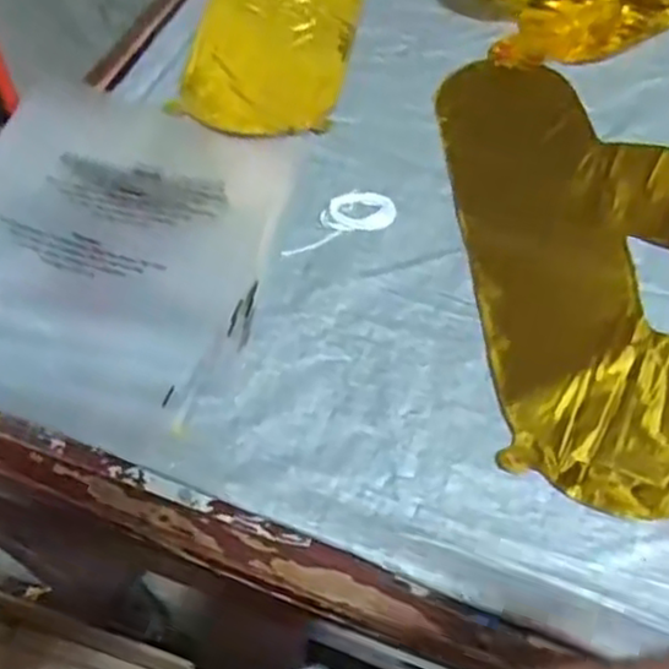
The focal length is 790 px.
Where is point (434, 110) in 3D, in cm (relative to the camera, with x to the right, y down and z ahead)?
(7.4, -16.6, 59.2)

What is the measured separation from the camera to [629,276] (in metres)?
0.495

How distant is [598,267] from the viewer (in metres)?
0.499

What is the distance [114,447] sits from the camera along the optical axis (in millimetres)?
435

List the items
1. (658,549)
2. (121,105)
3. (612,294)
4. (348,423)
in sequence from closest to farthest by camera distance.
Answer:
(658,549)
(348,423)
(612,294)
(121,105)

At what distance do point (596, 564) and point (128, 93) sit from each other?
0.465m

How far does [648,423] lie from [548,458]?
6.2cm

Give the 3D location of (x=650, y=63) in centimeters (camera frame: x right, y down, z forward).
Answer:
(24.1, -20.8, 60.6)

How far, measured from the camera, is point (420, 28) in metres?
0.649

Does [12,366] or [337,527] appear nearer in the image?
[337,527]

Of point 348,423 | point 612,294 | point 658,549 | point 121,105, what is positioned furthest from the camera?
point 121,105

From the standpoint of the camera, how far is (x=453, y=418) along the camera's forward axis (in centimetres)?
44.3

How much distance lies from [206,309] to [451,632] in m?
0.238

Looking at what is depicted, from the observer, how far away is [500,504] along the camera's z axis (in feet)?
1.354

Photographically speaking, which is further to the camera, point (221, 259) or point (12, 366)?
point (221, 259)

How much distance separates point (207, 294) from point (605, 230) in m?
0.260

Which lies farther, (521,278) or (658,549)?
(521,278)

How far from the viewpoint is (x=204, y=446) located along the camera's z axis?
0.434 m

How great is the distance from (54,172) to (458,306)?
0.945ft

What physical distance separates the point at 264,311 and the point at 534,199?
19.8 cm

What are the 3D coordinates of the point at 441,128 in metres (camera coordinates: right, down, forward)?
(0.078, -0.150, 0.579)

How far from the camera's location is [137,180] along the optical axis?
54.8cm

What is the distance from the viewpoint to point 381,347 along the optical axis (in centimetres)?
47.1
